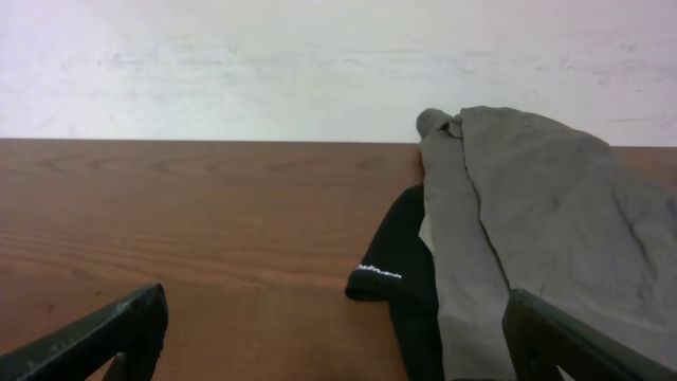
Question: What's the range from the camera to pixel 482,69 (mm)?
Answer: Estimated at 539 millimeters.

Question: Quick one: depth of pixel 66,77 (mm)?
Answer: I'd estimate 604 millimeters.

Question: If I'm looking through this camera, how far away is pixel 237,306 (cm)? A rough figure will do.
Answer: Somewhere near 31 centimeters.

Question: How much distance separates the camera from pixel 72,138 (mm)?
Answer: The depth is 656 millimeters.

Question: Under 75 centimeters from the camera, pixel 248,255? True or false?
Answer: True

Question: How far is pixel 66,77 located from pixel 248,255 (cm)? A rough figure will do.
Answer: 53 centimeters

